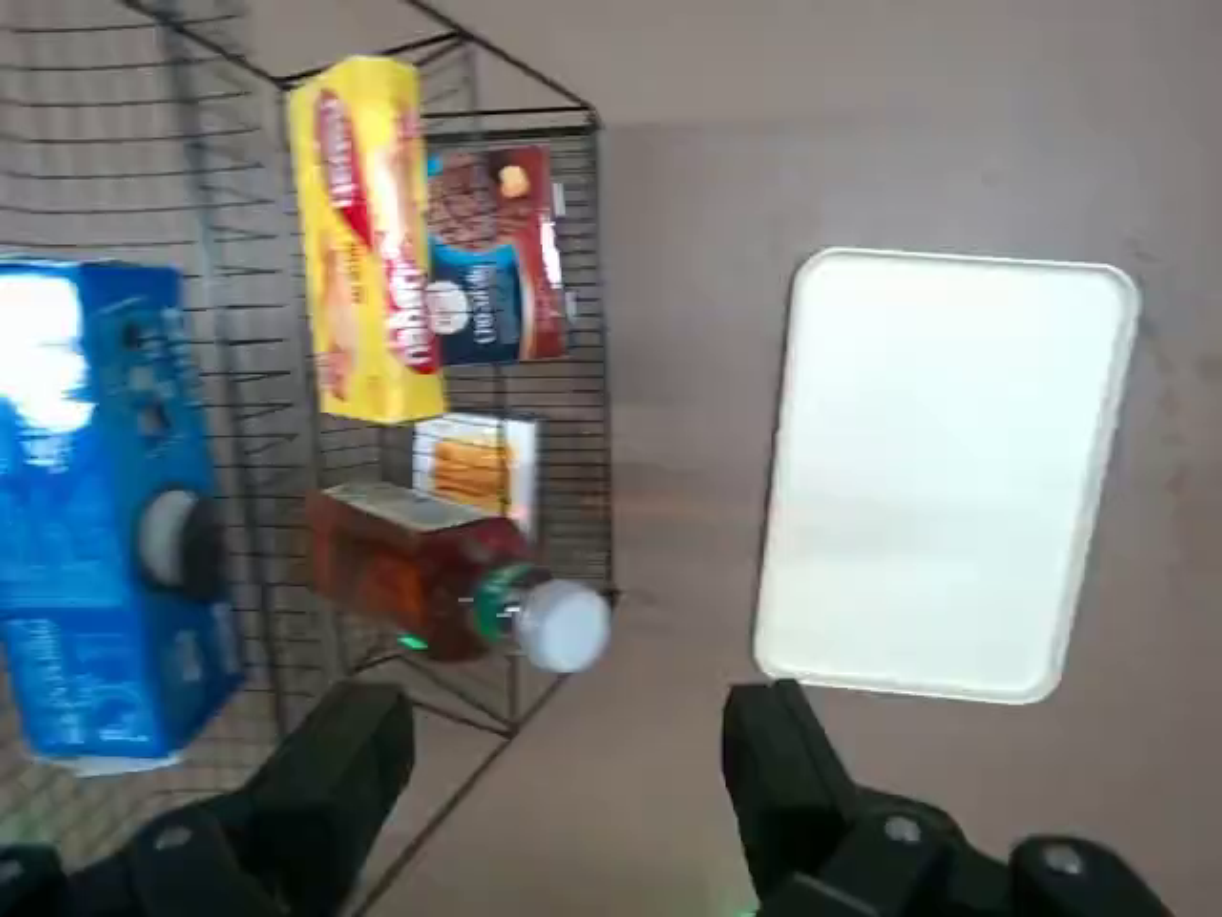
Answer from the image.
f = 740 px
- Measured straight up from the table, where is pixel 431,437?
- 4.8 centimeters
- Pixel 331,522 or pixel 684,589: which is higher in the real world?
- pixel 331,522
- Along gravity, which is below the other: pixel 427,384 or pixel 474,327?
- pixel 474,327
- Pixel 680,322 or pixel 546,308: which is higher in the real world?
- pixel 546,308
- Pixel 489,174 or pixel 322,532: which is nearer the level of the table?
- pixel 489,174
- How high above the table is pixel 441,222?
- 6.7 centimeters
